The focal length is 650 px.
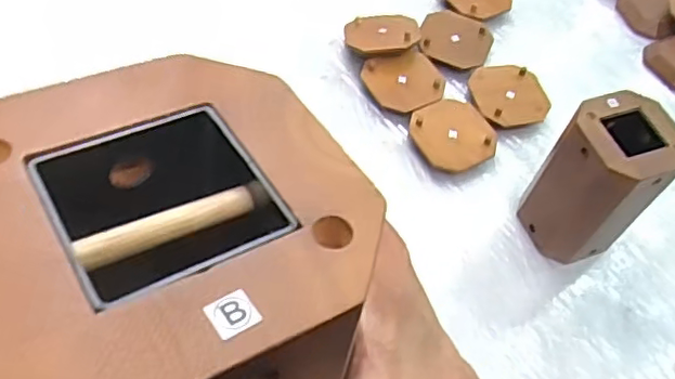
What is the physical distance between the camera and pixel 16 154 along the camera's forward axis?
0.16 metres

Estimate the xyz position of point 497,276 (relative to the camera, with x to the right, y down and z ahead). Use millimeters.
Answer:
(178, 97, 720)

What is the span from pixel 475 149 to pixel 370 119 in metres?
0.14

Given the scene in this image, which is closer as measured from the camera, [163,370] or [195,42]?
[163,370]

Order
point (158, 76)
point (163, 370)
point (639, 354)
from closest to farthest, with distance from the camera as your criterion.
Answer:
point (163, 370), point (158, 76), point (639, 354)

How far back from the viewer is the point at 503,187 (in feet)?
2.54

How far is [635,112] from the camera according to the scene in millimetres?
647

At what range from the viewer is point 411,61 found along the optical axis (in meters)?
0.86

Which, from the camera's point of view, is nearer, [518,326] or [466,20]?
[518,326]

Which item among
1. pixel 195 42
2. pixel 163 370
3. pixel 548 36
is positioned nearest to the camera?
pixel 163 370

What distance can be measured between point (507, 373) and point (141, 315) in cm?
59.6

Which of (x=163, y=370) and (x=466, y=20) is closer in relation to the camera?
(x=163, y=370)

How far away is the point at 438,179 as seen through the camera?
30.52 inches

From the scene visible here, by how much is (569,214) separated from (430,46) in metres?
0.33

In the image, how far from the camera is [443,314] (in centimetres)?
71.0

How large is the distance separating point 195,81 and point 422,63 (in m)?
0.71

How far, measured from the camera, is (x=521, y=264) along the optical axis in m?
0.73

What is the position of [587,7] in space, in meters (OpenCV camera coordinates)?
(0.394, -0.288, 1.029)

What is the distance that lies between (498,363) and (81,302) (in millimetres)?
603

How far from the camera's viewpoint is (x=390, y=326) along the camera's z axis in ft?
0.68

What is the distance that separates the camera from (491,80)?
2.816ft

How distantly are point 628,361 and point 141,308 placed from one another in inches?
26.10

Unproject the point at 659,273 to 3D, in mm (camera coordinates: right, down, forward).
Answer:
(383, 100, 772)
